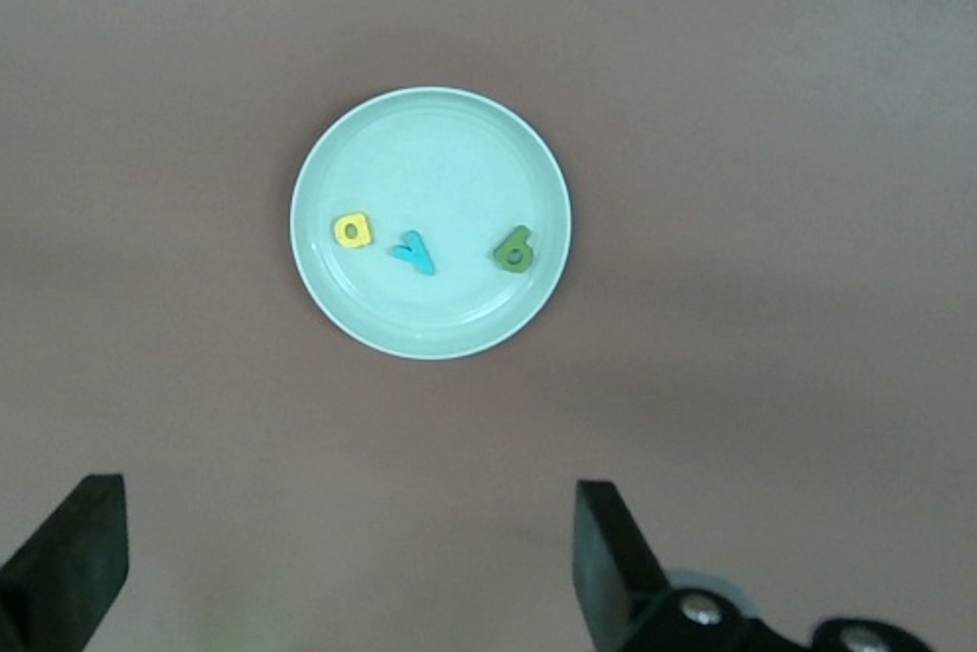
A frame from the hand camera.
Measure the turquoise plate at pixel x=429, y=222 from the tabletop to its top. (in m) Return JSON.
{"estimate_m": 0.018}

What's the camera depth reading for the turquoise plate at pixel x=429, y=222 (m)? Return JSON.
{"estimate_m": 0.560}

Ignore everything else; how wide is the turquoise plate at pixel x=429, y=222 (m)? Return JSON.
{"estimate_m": 0.199}

